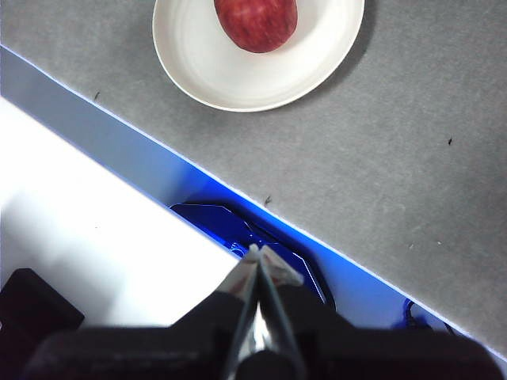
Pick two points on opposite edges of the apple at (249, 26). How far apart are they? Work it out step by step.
Real size ≈ 6.5 cm
Edges: (222, 26), (295, 26)
Size in the image = 295 - 222 = 73 px
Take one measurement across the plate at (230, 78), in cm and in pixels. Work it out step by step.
Real size ≈ 18.3 cm
Edges: (158, 55), (344, 55)
Size in the image = 344 - 158 = 186 px
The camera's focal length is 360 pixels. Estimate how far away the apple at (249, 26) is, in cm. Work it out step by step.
Distance = focal length × real size / size in the image = 360 × 6.5 / 73 = 32.1 cm
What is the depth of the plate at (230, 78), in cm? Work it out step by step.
Distance = focal length × real size / size in the image = 360 × 18.3 / 186 = 35.4 cm
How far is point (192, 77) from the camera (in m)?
0.364
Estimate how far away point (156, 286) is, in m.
0.344
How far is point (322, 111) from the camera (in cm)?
33.5
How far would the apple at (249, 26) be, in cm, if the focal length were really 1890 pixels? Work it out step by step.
Distance = focal length × real size / size in the image = 1890 × 6.5 / 73 = 168.3 cm
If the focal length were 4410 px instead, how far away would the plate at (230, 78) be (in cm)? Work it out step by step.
Distance = focal length × real size / size in the image = 4410 × 18.3 / 186 = 433.9 cm
